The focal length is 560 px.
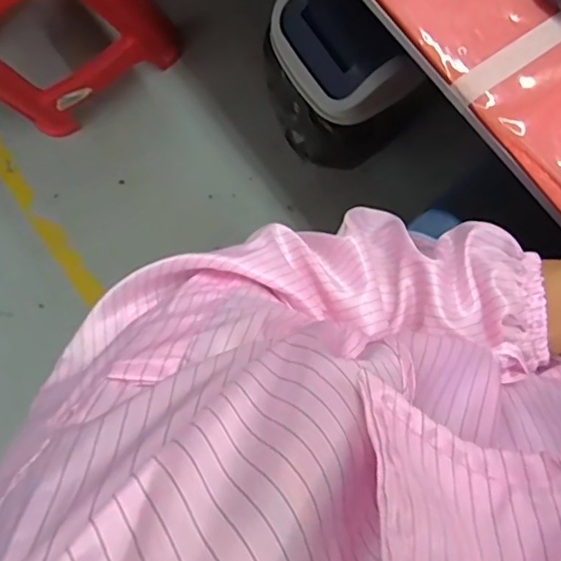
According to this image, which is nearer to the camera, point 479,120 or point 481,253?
point 481,253

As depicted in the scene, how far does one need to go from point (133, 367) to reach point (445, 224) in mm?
374

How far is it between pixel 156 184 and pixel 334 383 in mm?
1148

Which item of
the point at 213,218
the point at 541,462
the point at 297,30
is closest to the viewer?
the point at 541,462

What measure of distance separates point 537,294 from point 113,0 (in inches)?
38.31

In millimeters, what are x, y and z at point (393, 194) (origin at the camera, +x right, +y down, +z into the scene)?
(219, -168, 1062)

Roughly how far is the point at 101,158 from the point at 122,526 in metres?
1.206

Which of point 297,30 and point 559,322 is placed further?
point 297,30

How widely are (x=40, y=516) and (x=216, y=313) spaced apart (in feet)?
0.344

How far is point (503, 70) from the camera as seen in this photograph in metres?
0.356

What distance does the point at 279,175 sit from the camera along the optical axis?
1170mm

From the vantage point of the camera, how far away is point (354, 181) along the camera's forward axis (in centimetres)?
109.9

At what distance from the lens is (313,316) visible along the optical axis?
0.304 meters

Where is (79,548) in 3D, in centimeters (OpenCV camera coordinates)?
(-3.6, 4.8, 12.3)

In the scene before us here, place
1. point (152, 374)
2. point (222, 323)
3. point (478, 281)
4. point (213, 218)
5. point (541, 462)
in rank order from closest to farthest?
point (541, 462) → point (152, 374) → point (222, 323) → point (478, 281) → point (213, 218)

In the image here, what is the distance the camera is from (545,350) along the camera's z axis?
1.002ft

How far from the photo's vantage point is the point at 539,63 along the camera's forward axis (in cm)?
34.9

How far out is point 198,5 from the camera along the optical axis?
122.0 cm

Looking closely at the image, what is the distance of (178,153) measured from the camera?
122.1 centimetres

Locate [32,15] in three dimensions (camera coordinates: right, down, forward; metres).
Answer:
(-0.513, -0.559, 1.195)

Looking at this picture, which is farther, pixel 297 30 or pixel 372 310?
pixel 297 30

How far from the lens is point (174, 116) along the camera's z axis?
47.07 inches

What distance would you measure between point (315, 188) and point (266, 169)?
4.38 inches
